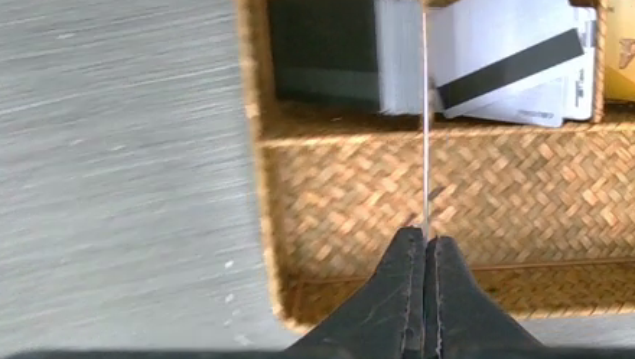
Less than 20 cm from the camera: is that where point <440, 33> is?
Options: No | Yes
No
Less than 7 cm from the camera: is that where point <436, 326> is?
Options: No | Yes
No
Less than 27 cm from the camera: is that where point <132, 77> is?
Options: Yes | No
No
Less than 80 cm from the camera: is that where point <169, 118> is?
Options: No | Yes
Yes
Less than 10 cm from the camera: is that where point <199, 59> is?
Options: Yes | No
No
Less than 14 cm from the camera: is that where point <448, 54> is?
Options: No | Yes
No
